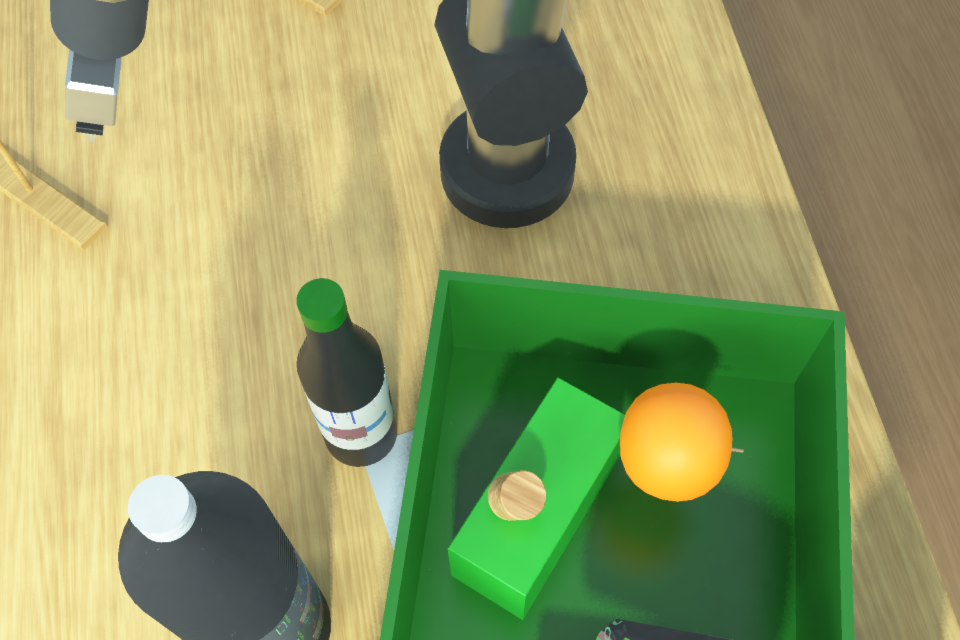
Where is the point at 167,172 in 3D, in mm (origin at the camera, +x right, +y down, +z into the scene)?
(-289, -136, 1001)

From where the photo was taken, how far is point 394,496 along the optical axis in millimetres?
857

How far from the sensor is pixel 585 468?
0.780 metres

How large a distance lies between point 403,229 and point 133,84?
31.4cm

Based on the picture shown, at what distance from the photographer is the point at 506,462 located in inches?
30.80

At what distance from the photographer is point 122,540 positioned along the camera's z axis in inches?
23.59

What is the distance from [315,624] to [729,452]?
31.0 centimetres

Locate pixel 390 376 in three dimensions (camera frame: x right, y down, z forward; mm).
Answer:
(-75, 47, 905)

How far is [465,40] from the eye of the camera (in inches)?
32.44

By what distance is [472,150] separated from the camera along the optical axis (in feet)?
3.069

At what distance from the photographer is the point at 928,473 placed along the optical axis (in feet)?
5.579

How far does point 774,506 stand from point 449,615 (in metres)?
0.267

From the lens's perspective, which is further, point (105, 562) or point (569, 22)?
point (569, 22)

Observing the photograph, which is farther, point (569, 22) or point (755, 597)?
point (569, 22)

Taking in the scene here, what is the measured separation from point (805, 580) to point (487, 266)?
0.368 m

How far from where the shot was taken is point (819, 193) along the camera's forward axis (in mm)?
1938

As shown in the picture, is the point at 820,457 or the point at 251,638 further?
the point at 820,457

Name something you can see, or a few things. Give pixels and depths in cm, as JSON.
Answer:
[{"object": "cylinder", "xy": [517, 495], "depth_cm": 73.6}]
